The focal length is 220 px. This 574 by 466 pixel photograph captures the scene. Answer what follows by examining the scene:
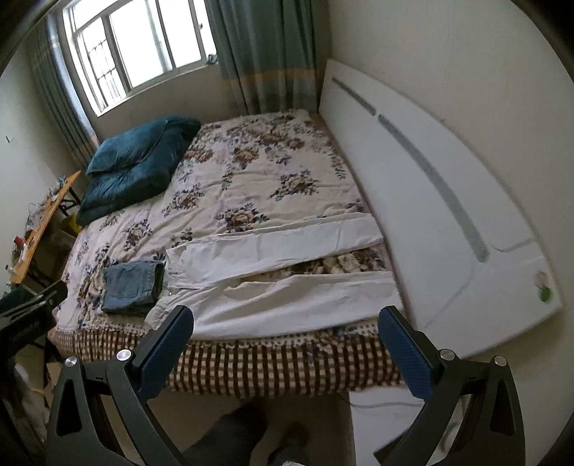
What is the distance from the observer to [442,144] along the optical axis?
1.518ft

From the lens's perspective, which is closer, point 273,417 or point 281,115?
point 273,417

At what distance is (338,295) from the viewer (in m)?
0.664

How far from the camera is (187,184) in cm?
107.4

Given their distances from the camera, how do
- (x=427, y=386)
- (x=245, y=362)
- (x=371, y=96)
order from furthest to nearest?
(x=371, y=96)
(x=245, y=362)
(x=427, y=386)

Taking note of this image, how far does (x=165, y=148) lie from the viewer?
3.710 feet

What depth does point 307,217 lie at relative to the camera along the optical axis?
863mm

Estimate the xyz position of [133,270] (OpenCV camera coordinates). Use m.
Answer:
(-0.608, 0.106, 0.724)

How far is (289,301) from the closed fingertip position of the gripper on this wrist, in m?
0.564

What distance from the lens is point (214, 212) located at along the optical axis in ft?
3.050

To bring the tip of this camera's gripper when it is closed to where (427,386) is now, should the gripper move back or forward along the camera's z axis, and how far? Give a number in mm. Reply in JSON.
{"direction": "back", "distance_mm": 66}

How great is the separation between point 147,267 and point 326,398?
0.954 m

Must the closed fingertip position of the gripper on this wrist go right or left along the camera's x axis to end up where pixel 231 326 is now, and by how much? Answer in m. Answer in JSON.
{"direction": "left", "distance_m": 0.170}

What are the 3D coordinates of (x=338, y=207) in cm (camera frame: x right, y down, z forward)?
(21.1, -14.6, 88.2)

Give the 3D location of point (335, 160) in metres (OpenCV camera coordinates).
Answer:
(0.252, -0.428, 1.072)

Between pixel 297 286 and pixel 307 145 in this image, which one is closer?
pixel 297 286

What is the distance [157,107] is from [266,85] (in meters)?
1.013

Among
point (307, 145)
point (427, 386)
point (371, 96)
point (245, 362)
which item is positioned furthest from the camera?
point (307, 145)

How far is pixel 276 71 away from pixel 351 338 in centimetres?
179.0

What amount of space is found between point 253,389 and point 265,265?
40.4cm

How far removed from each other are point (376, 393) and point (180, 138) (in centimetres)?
167.9

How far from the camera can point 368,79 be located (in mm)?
767

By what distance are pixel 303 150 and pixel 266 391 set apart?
3.719 ft

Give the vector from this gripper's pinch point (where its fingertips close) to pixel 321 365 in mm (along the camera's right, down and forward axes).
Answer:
(95, 302, 416)

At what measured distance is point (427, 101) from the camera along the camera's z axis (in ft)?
1.672

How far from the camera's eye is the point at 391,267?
0.718m

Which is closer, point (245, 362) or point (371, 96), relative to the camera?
point (245, 362)
